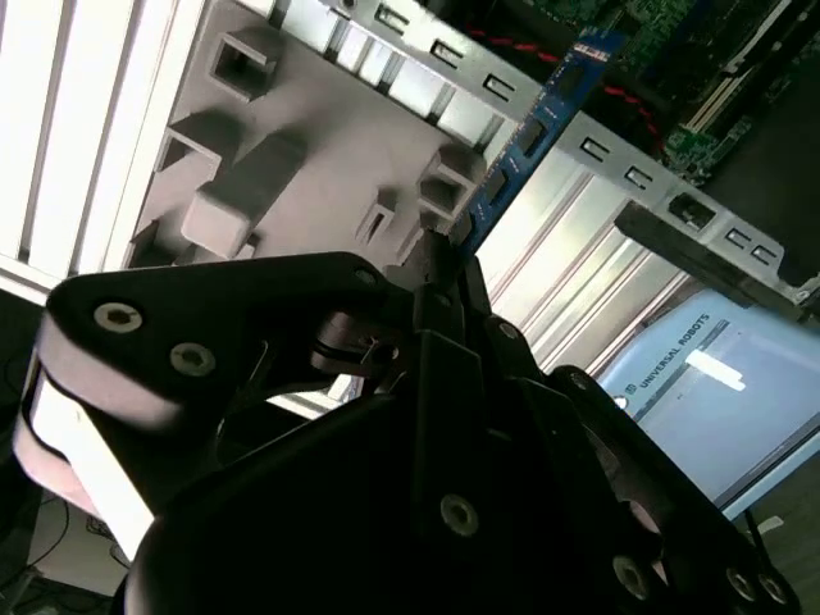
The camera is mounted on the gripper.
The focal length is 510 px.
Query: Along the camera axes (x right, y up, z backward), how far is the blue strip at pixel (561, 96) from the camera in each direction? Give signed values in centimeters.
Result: (4.3, 5.8, -14.0)
